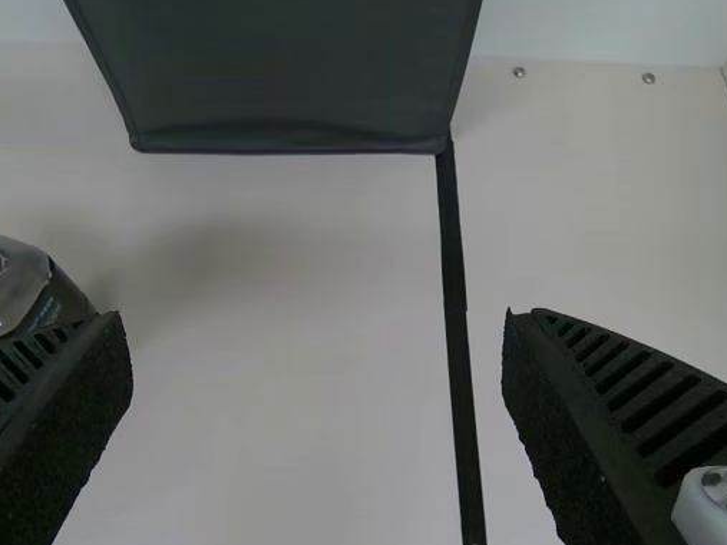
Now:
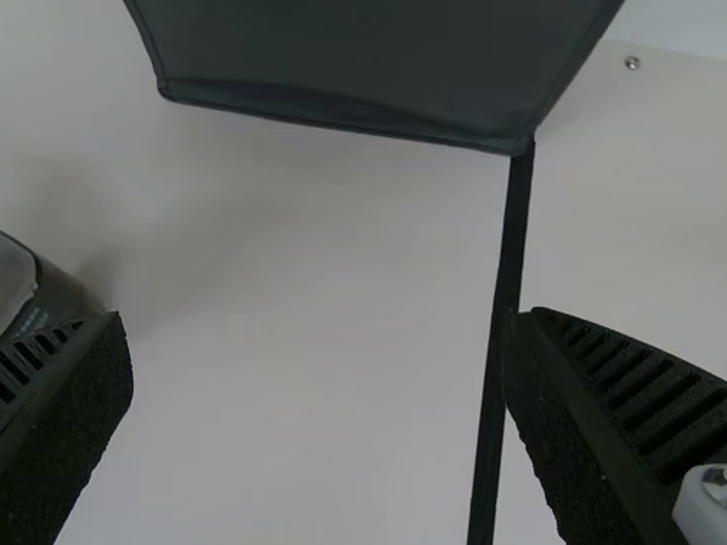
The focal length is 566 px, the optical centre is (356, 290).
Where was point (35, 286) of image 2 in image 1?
[50, 275]
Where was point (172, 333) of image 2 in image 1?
[166, 336]
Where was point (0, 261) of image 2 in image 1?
[20, 256]
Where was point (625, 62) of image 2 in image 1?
[513, 72]
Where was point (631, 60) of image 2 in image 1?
[518, 70]
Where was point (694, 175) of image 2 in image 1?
[587, 147]
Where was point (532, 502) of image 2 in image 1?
[507, 427]
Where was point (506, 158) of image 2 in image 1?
[431, 157]
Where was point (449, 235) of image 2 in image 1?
[394, 222]
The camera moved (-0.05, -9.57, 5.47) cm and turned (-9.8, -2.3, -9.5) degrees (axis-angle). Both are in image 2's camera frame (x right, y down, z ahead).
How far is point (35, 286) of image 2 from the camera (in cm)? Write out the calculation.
In image 1: (50, 275)
Lens distortion: small
With the camera's turn undone = (50, 275) rotated by (9.8, 2.3, 9.5) degrees = (86, 129)
Disparity in y = 129 - 286 = -157 px
Pixels from centre = 129 - 290 = -161 px
Depth = (focal length × move down - pixels from centre × move ahead) / disparity = (566 × (-9.57) - (-161) × 5.47) / (-157) = (-5416.62 - (-880.67)) / (-157) = -4535.95 / (-157) = 28.9 cm
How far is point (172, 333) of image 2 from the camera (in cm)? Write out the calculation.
In image 1: (166, 336)
Lens distortion: small
With the camera's turn undone = (166, 336) rotated by (9.8, 2.3, 9.5) degrees = (193, 209)
Disparity in y = 209 - 333 = -124 px
Pixels from centre = 209 - 290 = -81 px
Depth = (focal length × move down - pixels from centre × move ahead) / disparity = (566 × (-9.57) - (-81) × 5.47) / (-124) = (-5416.62 - (-443.07)) / (-124) = -4973.55 / (-124) = 40.1 cm
